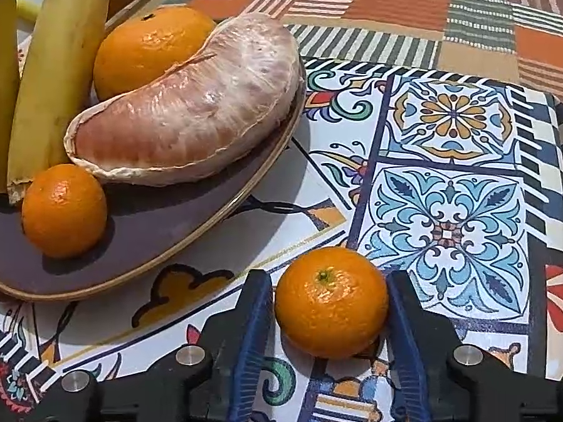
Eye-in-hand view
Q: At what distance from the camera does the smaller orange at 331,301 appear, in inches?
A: Approximately 3.9 inches.
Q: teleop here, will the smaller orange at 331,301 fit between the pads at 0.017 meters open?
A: no
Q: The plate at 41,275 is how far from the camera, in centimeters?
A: 12.2 centimeters or so.
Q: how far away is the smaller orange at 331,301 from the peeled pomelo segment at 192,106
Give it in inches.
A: Roughly 3.4 inches in a straight line.
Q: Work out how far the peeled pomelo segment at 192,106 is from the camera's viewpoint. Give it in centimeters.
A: It's 13.6 centimeters away.
